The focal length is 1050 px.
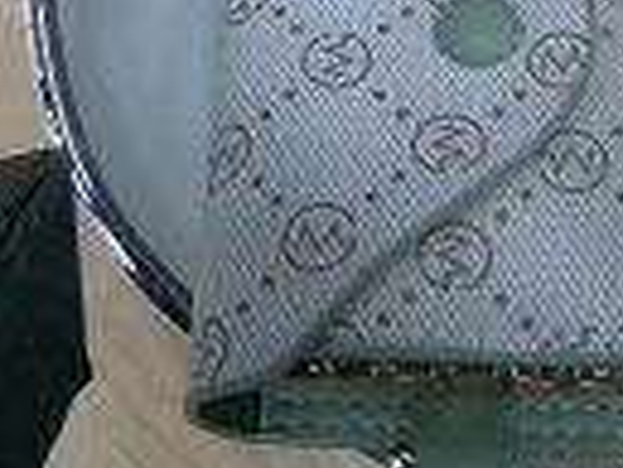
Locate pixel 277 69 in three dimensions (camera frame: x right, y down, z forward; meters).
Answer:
(-0.004, -0.020, 0.128)

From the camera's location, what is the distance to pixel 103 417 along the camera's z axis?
21.2 cm

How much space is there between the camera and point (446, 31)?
12.6 cm

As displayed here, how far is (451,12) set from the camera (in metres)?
0.13

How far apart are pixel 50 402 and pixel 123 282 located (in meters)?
0.12

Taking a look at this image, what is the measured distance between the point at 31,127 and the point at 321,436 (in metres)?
0.11

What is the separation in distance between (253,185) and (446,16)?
0.03 metres

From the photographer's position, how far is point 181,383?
0.694ft

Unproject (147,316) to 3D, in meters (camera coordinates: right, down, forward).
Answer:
(-0.032, 0.016, 0.209)

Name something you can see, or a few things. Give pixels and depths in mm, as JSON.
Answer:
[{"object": "beige patterned key pouch", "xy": [451, 123], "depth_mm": 121}]

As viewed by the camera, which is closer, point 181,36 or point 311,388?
point 311,388

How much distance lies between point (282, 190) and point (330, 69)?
17 millimetres

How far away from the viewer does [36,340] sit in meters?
0.09

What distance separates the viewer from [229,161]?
125 millimetres

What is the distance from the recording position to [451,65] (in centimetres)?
12.4

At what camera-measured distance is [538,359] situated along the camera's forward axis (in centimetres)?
11.5
